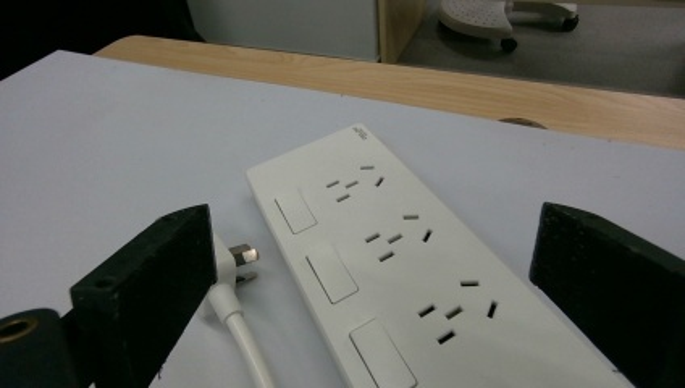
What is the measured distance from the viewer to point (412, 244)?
169mm

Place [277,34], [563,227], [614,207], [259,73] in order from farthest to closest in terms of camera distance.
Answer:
1. [277,34]
2. [259,73]
3. [614,207]
4. [563,227]

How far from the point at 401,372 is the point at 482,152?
164mm

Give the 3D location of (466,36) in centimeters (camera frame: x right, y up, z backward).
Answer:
(57.7, 73.0, -162.3)

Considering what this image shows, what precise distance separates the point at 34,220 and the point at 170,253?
24.8 cm

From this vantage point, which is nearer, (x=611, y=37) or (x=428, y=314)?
(x=428, y=314)

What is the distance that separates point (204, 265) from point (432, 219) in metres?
0.121

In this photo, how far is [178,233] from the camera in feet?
0.252

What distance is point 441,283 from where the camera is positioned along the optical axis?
0.504 feet

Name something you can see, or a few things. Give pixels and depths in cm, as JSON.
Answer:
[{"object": "strip", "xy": [404, 267], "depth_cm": 16.1}]

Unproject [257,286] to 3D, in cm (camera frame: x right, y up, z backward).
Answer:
(-4.6, -5.1, -19.1)

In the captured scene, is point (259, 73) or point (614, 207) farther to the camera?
point (259, 73)

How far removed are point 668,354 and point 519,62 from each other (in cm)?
162.1

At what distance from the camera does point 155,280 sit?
0.068 m

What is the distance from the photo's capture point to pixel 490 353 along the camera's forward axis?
0.435 ft

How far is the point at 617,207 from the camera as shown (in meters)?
0.200

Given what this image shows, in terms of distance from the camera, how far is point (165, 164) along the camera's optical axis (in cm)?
27.2

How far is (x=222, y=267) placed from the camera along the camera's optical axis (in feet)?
0.535
